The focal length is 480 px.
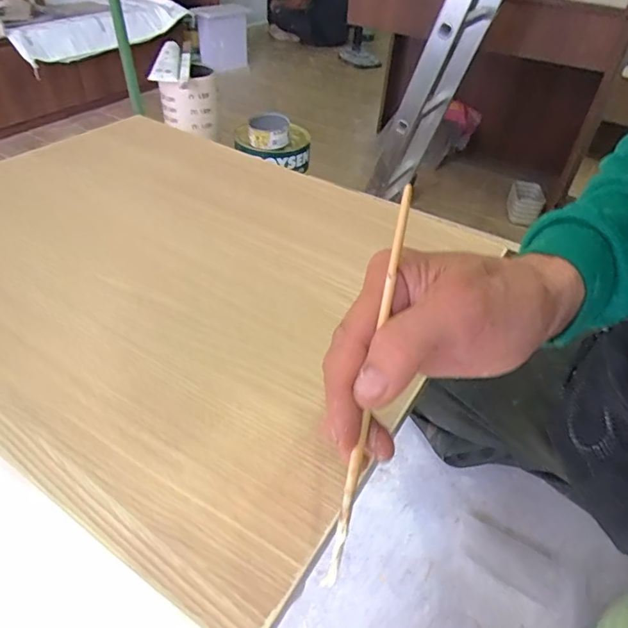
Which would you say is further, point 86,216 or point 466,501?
point 466,501

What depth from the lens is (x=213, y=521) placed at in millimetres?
241

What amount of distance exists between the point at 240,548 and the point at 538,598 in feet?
1.629

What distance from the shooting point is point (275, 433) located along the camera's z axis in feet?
0.934

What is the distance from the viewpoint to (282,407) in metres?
0.300

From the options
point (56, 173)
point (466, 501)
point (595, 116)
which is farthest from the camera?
point (595, 116)

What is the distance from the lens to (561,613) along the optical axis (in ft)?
1.805

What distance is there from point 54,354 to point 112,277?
8.5cm

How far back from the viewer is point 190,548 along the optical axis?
0.753ft

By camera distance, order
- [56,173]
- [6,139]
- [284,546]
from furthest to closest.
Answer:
[6,139]
[56,173]
[284,546]

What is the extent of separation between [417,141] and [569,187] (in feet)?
1.786

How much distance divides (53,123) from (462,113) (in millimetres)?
1908

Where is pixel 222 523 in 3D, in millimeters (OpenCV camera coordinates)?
(-46, 105, 240)

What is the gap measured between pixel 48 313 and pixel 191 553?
8.52 inches

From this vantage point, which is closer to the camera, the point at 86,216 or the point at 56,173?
the point at 86,216

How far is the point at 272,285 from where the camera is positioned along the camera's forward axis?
15.48 inches

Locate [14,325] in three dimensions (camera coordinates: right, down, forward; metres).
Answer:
(-0.210, 0.008, 0.337)

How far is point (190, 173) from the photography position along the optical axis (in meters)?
0.518

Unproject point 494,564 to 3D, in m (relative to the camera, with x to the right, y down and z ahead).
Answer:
(0.222, 0.308, 0.590)

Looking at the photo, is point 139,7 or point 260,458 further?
point 139,7

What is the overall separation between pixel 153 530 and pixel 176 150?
0.437m

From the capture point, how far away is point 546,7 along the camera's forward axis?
1394 mm

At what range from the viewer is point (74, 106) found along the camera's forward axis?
7.442 ft
